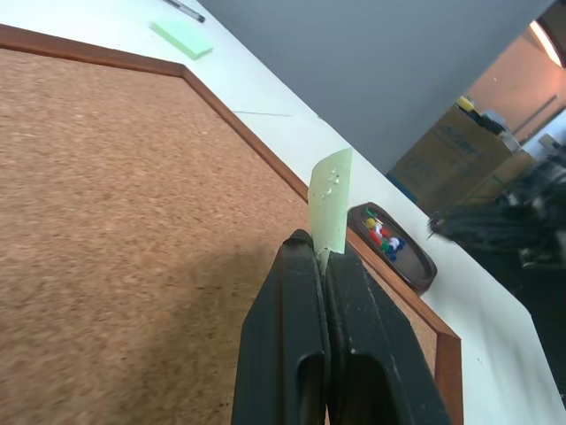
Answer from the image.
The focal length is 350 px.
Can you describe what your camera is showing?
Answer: My dark gripper is holding a pale green slip of paper over a wood-framed cork board, with a small dark tray of colorful pieces and a green pad nearby.
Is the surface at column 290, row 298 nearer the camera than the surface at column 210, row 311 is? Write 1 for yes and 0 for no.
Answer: 1
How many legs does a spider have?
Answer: A spider has eight legs.
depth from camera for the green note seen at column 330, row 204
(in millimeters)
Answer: 90
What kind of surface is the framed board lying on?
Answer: A white tabletop.
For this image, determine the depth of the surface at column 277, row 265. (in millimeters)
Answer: 78
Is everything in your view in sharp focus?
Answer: No, the dark object at the right edge is blurry, while the gripper and the paper it holds are fairly clear.
